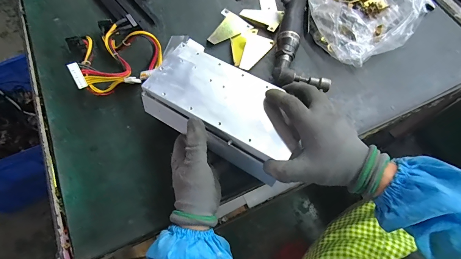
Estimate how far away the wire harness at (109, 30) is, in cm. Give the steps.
Edge pixels: (69, 70), (157, 38)
Actual span ≈ 16.8 cm
Span in pixels = √((157 - 69)² + (70 - 38)²) = 94 px
Focal length ≈ 270 px
Depth = focal length × actual span / span in pixels = 270 × 16.8 / 94 = 48.3 cm
